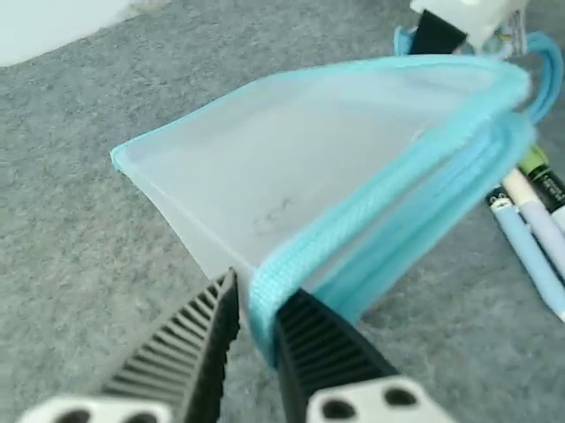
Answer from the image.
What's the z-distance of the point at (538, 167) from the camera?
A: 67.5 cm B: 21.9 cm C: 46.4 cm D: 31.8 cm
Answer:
B
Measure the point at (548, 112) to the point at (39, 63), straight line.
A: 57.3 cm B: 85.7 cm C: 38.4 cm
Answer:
C
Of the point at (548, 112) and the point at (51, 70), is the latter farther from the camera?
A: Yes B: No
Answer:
A
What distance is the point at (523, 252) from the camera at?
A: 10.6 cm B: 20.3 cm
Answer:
B
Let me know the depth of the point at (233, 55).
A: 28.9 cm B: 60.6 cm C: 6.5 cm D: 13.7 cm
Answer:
A
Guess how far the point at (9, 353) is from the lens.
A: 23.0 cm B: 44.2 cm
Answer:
A
